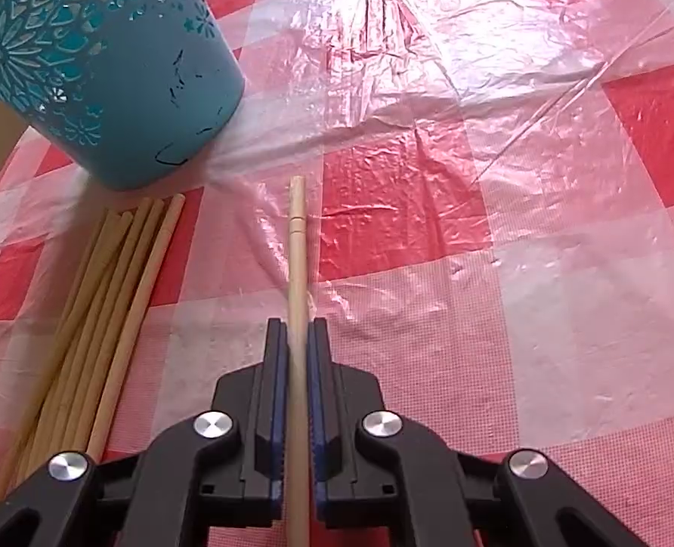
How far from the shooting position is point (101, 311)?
6.76 inches

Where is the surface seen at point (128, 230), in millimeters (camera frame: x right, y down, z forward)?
(-93, -18, 193)

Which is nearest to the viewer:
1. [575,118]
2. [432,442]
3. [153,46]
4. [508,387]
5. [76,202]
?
[432,442]

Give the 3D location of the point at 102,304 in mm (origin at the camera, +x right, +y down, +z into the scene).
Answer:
(-96, 15, 175)

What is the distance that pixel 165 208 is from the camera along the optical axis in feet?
0.638

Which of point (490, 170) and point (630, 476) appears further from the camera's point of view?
point (490, 170)

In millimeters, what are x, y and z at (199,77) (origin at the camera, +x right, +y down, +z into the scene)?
(-60, -86, 187)

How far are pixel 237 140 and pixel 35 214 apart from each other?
0.150m

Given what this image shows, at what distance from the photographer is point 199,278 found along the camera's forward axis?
0.164 meters

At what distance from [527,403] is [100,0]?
0.190 metres

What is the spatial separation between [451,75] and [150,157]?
0.136 meters

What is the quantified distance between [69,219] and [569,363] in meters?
0.241

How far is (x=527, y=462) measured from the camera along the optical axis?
0.226 ft

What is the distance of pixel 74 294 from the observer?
0.609 feet

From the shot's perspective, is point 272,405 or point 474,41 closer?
point 272,405

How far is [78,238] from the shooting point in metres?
0.210

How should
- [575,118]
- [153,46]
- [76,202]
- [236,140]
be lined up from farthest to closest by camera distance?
[76,202] > [236,140] > [153,46] > [575,118]

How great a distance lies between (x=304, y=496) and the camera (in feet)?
0.365

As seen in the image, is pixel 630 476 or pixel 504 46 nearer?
pixel 630 476

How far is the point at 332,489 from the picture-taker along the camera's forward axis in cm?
6.9

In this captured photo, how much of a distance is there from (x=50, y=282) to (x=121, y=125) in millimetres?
89

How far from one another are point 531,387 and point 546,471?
0.040 meters

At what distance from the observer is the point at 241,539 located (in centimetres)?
11.0
